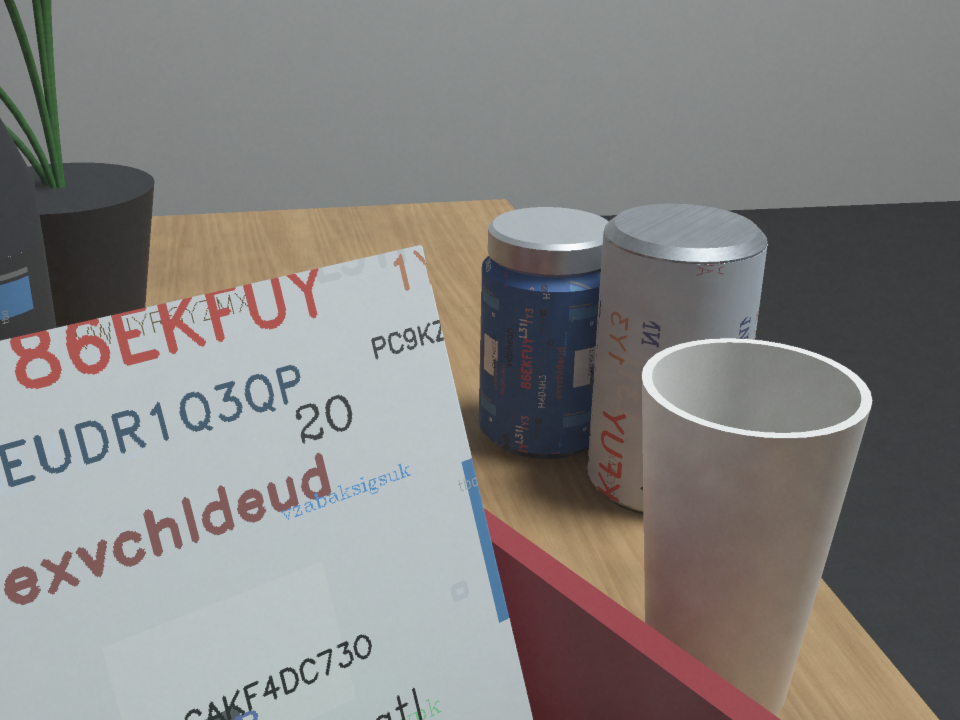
As for pixel (495,711) and the jar near (540,330), the farther away is the jar near (540,330).
Along the camera's viewing axis, the cup near (743,499) is 32.9 cm out.
Pixel (99,149) lies at roughly 289.2 cm from the camera.
Pixel (293,491) appears at a camera distance of 26.6 cm.
